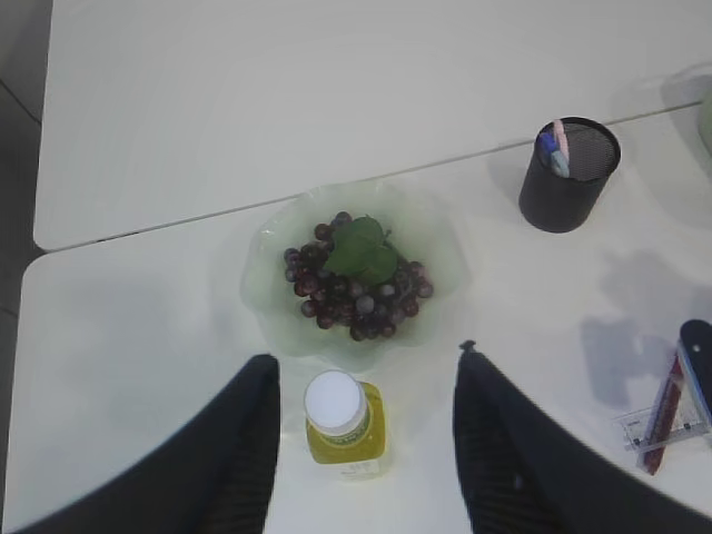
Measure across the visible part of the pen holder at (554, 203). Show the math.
Physical size: about 12.4 cm
Opposite edges: (539, 227), (592, 121)
Apparent size = sqrt((592 - 539)^2 + (227 - 121)^2) = 119 px
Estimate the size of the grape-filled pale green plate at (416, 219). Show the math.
Physical size: about 24.1 cm
Opposite edges: (241, 284), (461, 257)
Apparent size = sqrt((461 - 241)^2 + (284 - 257)^2) = 222 px
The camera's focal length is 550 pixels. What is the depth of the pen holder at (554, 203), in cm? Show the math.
Depth = focal length * physical size / apparent size = 550 * 12.4 / 119 = 57.3 cm
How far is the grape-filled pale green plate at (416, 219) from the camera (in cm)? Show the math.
Depth = focal length * physical size / apparent size = 550 * 24.1 / 222 = 59.7 cm
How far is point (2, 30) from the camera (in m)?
1.060
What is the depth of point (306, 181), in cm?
69.0
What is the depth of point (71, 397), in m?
0.585
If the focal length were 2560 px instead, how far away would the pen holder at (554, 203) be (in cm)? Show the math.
Depth = focal length * physical size / apparent size = 2560 * 12.4 / 119 = 266.8 cm
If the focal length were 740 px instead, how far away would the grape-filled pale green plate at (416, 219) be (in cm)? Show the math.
Depth = focal length * physical size / apparent size = 740 * 24.1 / 222 = 80.3 cm
